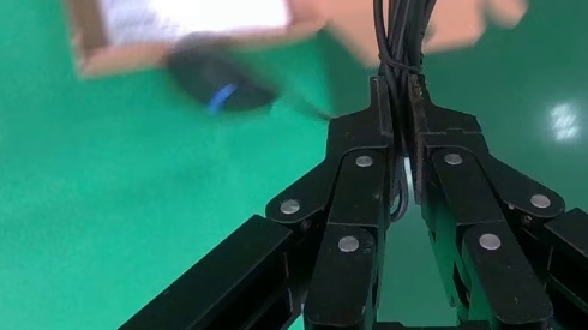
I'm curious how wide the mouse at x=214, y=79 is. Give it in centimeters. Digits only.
5
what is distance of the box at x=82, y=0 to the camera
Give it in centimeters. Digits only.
35
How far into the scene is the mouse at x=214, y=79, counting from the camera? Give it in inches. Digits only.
15
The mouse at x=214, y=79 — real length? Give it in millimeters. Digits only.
74
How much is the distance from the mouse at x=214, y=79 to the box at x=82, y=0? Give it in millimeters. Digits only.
103
